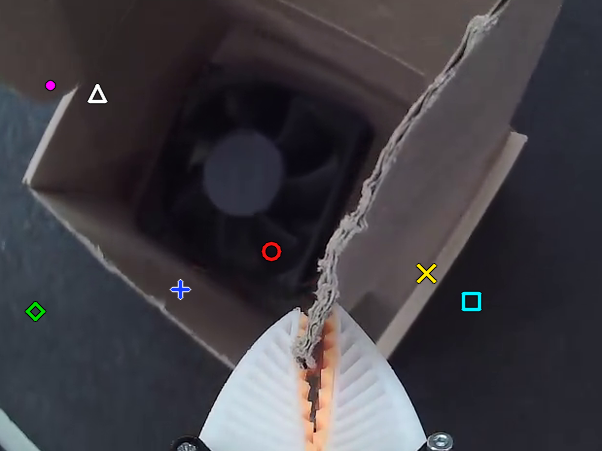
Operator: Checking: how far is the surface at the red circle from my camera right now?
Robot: approximately 259mm
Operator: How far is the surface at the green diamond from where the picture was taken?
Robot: approximately 316mm
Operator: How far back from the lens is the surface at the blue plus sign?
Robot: approximately 230mm
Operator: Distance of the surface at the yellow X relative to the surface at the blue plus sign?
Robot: approximately 110mm
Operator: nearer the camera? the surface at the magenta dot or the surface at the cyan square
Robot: the surface at the magenta dot
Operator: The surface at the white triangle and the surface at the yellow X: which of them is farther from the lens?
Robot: the surface at the white triangle
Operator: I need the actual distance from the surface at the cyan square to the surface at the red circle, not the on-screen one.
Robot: approximately 101mm
